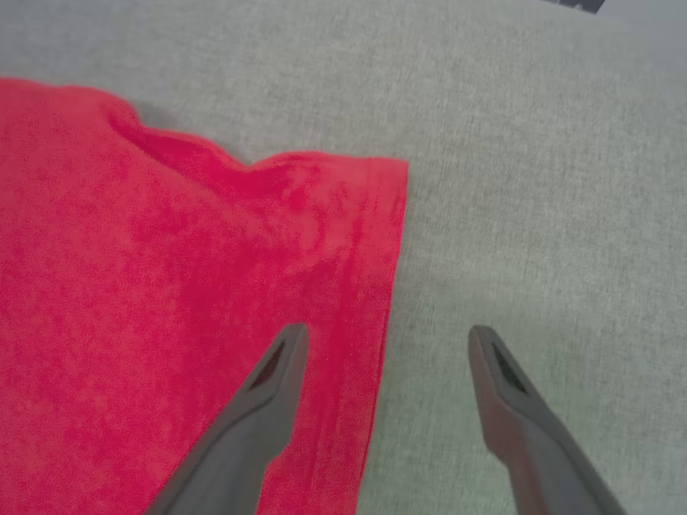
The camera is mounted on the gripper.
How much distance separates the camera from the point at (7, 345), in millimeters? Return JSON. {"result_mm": 148}
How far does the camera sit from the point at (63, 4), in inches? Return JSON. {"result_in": 8.0}
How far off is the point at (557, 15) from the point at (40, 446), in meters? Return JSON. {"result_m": 0.312}
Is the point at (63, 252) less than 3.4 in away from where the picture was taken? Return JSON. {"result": false}
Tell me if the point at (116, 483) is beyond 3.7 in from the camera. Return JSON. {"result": true}
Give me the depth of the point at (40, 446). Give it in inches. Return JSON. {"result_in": 5.5}
